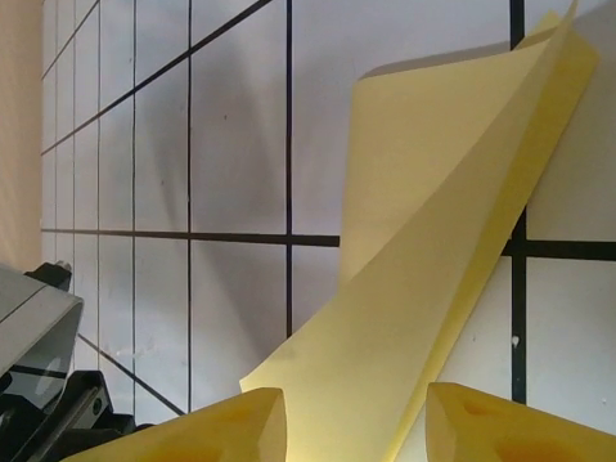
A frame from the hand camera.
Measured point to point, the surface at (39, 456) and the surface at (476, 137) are 16.8 centimeters apart.
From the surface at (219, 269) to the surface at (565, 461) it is 19.9 centimeters.
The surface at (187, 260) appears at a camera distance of 28.4 centimeters.
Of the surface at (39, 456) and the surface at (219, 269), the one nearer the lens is the surface at (39, 456).
